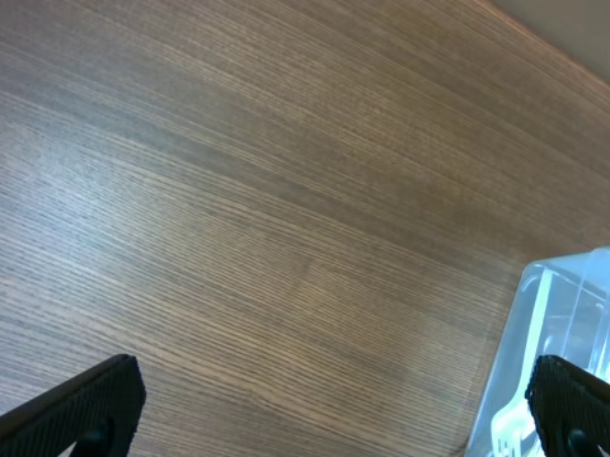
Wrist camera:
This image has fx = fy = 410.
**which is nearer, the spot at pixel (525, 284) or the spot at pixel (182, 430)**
The spot at pixel (182, 430) is closer to the camera.

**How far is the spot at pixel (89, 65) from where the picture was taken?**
Depth: 274 millimeters.

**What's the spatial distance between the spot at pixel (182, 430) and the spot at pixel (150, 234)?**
Roughly 121 millimeters in a straight line.

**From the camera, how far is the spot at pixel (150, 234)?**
Looks like 267 millimeters.

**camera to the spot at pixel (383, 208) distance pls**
Close to 303 millimeters.

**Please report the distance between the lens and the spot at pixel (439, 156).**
319 millimeters.

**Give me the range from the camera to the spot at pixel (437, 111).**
The spot at pixel (437, 111) sits about 325 millimeters away.

